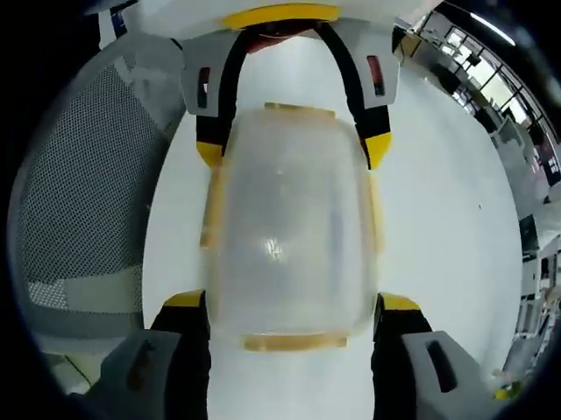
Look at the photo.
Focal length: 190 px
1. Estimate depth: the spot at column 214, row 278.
6 inches
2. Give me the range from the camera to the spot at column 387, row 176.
9 inches
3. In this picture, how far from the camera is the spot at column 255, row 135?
7 inches
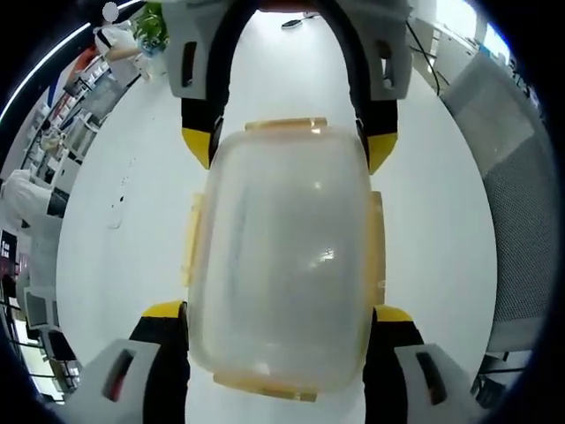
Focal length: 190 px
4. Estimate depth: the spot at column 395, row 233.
6 inches
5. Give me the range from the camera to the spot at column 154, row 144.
11 inches
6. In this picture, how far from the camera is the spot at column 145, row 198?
9 inches
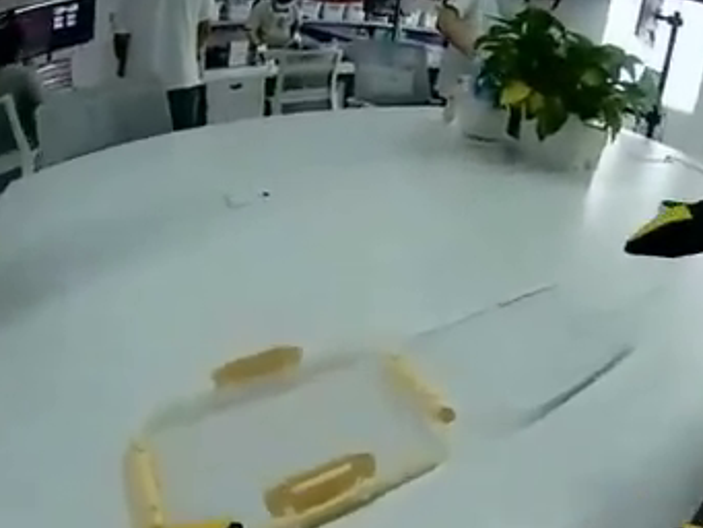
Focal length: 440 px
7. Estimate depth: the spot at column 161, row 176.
29 inches
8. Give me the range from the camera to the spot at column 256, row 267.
17 inches
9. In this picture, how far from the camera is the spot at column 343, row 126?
41 inches
